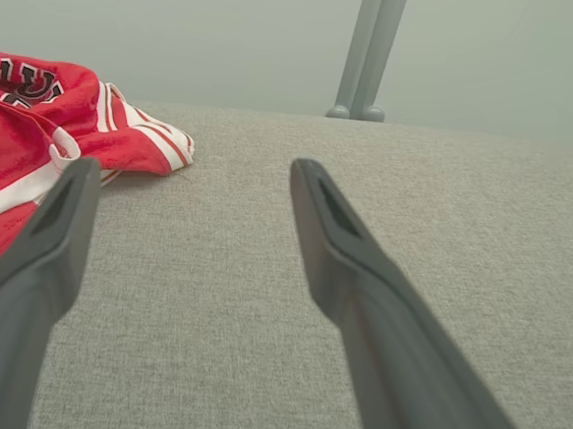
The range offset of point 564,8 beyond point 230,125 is 14.8in.
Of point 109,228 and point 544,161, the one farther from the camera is point 544,161.
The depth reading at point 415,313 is 3.2in.
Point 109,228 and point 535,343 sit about 9.0in from each other.
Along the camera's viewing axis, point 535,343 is 11.0in out.
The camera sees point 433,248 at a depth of 12.9in.
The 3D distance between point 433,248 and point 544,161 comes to 8.0in.
